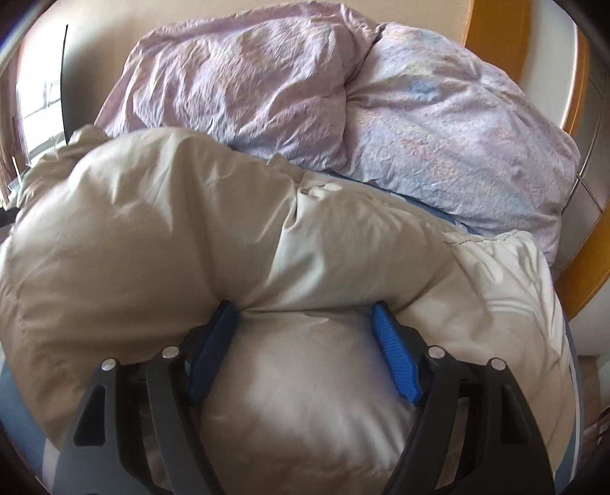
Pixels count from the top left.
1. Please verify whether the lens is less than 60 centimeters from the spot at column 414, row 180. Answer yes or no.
Yes
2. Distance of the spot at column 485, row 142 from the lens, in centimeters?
26.6 centimeters
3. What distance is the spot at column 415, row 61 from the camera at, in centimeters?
25.4 centimeters
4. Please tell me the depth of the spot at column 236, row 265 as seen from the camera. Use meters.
0.110 meters
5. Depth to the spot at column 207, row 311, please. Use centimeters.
10.8 centimeters
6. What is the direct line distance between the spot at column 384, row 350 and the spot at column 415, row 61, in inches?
16.1 inches
